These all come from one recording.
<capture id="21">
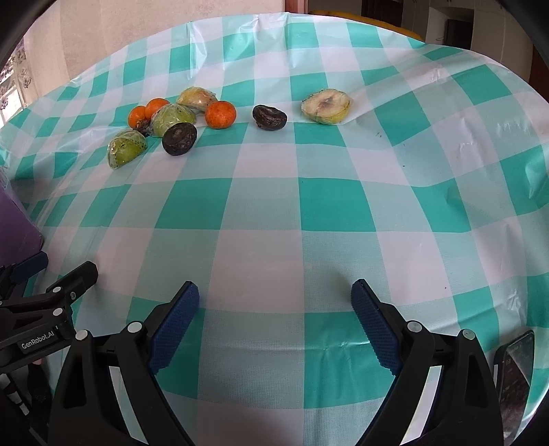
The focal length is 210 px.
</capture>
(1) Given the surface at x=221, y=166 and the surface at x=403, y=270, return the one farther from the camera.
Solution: the surface at x=221, y=166
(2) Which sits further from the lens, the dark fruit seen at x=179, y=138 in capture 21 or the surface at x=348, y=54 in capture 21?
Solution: the surface at x=348, y=54 in capture 21
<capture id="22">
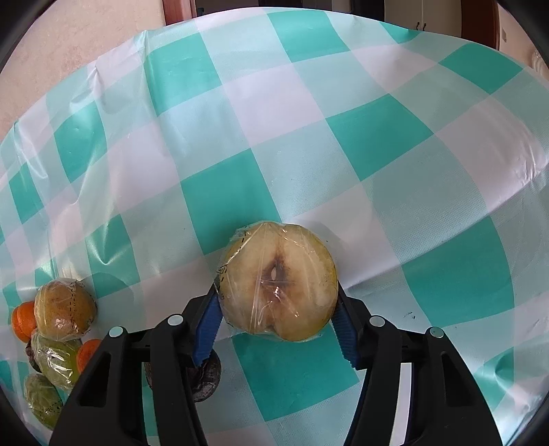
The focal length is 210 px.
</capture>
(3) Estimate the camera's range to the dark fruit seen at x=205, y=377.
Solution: around 8.1 cm
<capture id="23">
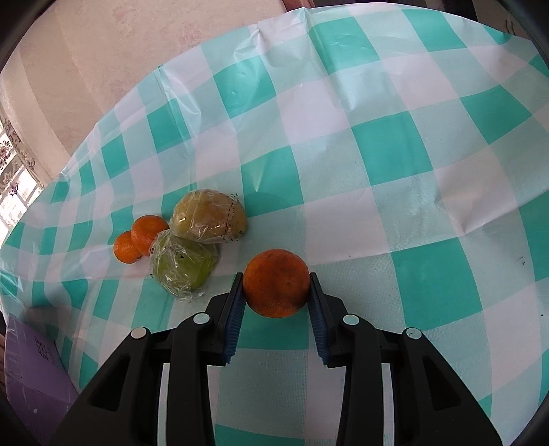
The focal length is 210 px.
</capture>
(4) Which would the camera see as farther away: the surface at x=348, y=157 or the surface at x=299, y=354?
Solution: the surface at x=348, y=157
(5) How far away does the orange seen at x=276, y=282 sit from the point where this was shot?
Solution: around 10.0 cm
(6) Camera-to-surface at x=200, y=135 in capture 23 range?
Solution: around 21.7 cm
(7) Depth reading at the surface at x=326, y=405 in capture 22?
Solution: around 8.2 cm
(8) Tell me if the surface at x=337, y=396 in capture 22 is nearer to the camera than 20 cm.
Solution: yes
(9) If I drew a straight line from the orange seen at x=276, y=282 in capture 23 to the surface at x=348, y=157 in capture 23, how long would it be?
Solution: around 12.0 cm
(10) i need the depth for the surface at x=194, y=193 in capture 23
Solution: around 16.3 cm
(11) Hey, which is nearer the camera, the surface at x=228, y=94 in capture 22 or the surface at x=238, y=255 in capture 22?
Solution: the surface at x=238, y=255 in capture 22
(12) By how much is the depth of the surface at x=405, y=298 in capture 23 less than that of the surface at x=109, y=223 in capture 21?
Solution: 5.0 cm
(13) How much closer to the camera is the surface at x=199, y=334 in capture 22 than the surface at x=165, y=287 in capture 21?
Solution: 5.0 cm
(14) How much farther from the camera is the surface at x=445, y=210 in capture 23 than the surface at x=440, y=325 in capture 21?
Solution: 2.3 cm
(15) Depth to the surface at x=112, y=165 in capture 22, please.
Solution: around 12.8 cm
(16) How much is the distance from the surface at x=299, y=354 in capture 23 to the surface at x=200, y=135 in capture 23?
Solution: around 23.4 cm
